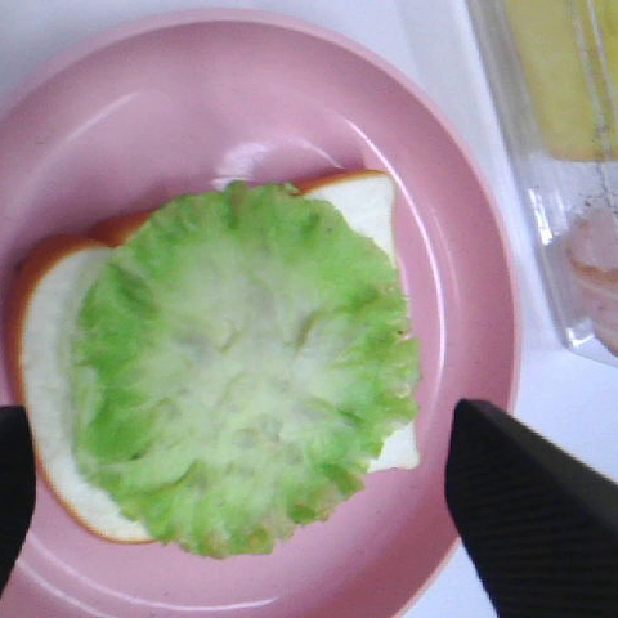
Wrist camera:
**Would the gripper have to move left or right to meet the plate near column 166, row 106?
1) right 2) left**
2) left

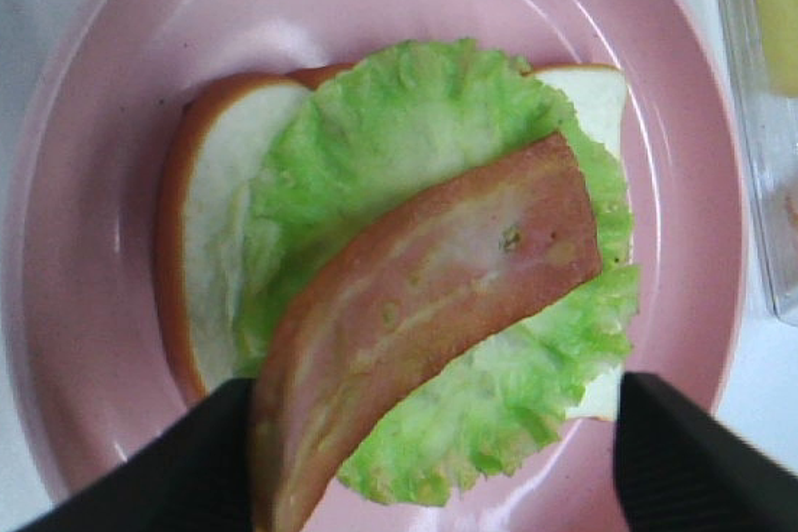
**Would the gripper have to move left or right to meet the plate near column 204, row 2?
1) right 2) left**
2) left

